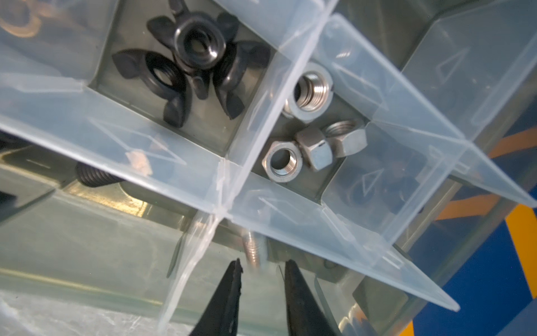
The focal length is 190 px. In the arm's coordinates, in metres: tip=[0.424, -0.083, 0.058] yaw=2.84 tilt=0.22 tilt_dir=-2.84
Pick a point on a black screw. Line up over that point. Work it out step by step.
Black screw: at (96, 177)
Going straight down, the gripper lands at: (249, 217)
Offset right in the image: about -0.076 m
Offset up in the image: about 0.042 m
Image right, in the arm's axes = (cos(yaw), sin(yaw)) = (cos(2.84), sin(2.84)) = (-0.955, 0.297)
Image up, in the arm's axes = (-sin(yaw), cos(yaw)) = (-0.297, -0.955)
Move = offset right * image right + offset up * image up = -0.076 * (-0.955, 0.297) + 0.042 * (-0.297, -0.955) = (0.060, -0.063) m
Goal = tip + move = (0.424, -0.083) + (0.060, -0.063) = (0.484, -0.146) m
Distance to move = sqrt(0.060^2 + (-0.063)^2) = 0.087 m
Lined up to begin with (within 0.02 m)? 0.087 >= 0.02, so no
